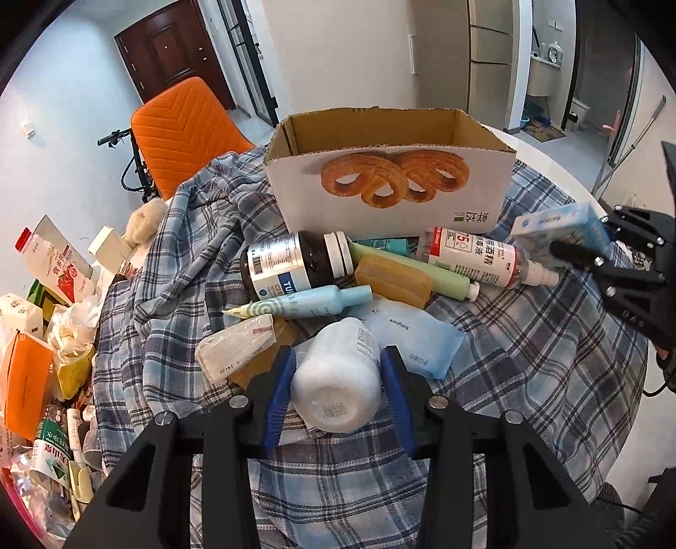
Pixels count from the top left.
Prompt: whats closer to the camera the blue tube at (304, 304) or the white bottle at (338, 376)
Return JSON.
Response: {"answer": "white bottle"}

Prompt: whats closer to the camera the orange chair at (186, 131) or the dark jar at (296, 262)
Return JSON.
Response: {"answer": "dark jar"}

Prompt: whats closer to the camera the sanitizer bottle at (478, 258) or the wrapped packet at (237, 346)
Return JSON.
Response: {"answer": "wrapped packet"}

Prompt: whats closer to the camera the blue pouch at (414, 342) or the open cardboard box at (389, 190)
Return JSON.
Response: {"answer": "blue pouch"}

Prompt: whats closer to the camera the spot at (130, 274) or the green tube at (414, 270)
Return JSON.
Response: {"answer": "green tube at (414, 270)"}

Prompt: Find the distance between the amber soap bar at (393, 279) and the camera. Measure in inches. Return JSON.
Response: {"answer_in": 7.5}

